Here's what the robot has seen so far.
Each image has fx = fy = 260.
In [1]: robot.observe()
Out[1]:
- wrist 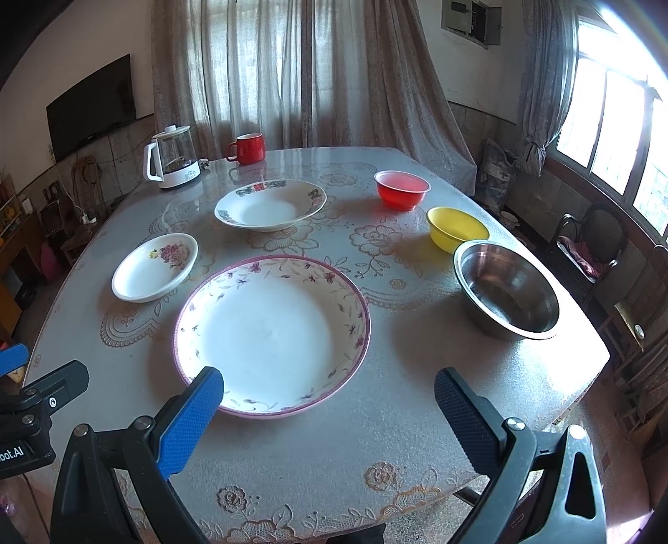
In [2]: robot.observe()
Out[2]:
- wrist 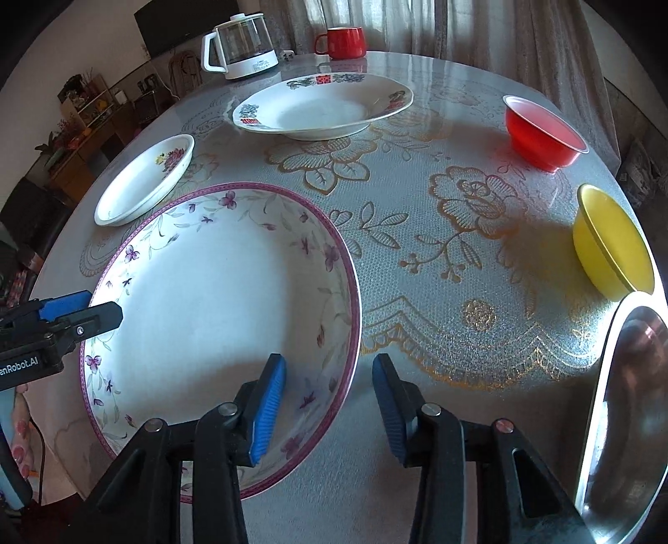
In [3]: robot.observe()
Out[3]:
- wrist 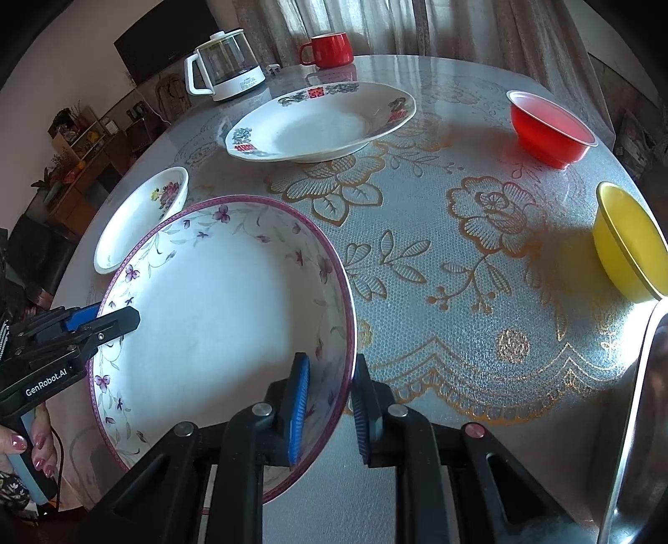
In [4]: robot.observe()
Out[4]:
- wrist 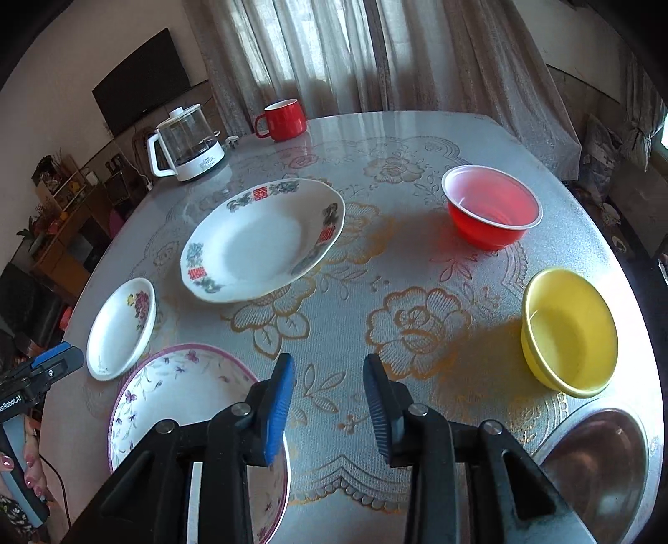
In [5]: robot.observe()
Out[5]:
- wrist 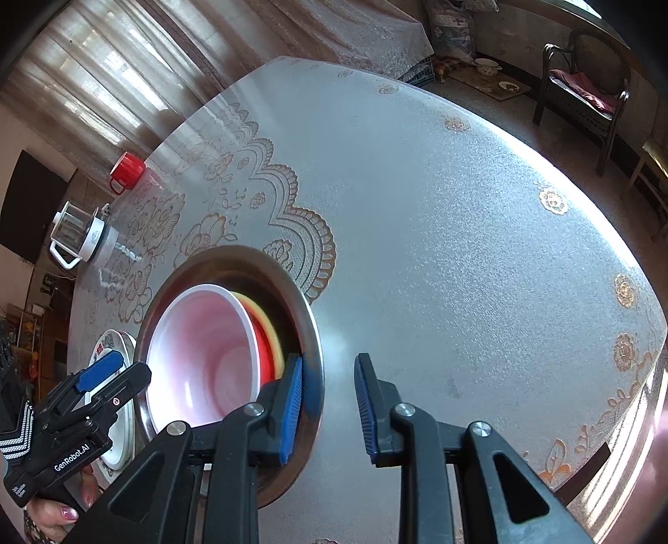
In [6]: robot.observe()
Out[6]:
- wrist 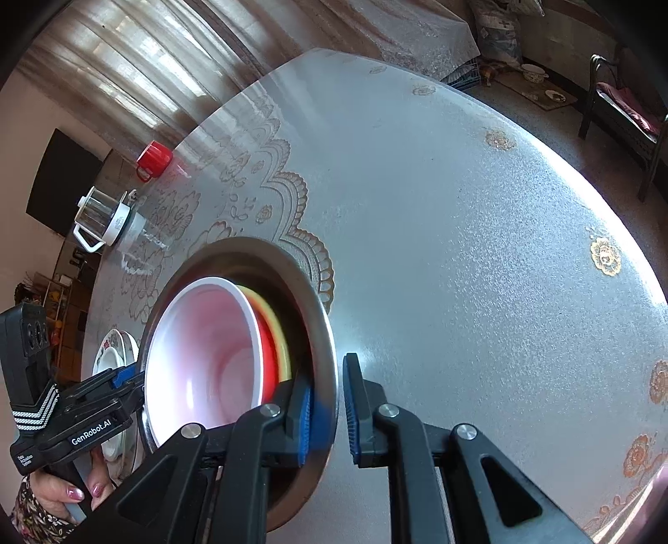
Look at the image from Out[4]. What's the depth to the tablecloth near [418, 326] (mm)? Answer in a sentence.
I'd estimate 206 millimetres.
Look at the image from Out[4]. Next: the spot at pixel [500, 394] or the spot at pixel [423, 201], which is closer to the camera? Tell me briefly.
The spot at pixel [500, 394], by the look of it.
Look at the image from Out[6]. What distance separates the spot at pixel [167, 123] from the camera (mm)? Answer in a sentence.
The depth is 1216 millimetres.
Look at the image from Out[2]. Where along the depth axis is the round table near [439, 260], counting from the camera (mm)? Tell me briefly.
151 millimetres, roughly.
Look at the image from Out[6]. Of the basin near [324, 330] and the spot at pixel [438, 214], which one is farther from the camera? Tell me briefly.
The spot at pixel [438, 214], I'd say.
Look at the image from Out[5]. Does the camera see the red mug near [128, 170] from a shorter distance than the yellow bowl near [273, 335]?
No
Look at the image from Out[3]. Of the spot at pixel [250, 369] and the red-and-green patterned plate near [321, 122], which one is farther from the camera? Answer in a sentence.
The red-and-green patterned plate near [321, 122] is the farther one.
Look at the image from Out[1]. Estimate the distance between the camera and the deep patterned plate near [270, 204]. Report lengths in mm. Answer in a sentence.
It's about 472 millimetres away.
